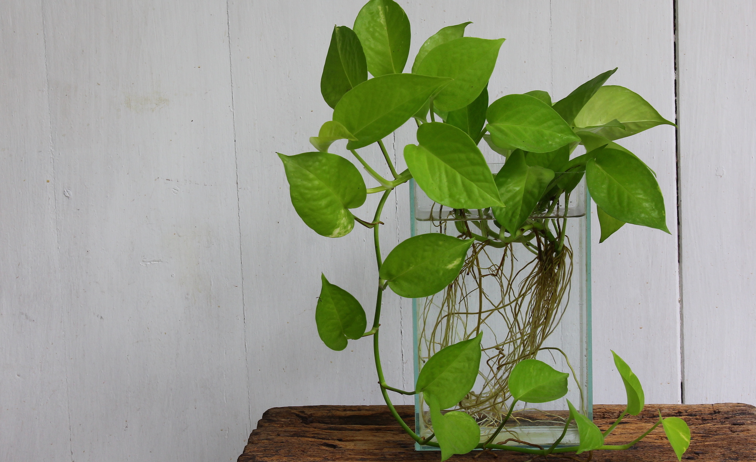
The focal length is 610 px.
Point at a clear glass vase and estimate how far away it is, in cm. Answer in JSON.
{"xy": [512, 315], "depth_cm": 60.2}
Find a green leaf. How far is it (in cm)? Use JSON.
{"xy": [383, 104], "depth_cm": 49.0}
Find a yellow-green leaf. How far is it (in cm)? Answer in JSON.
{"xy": [618, 112], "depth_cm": 56.4}
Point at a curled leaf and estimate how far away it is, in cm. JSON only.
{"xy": [324, 191], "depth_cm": 51.0}
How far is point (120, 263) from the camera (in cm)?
84.1
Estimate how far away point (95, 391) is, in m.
0.846
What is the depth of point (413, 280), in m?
0.541
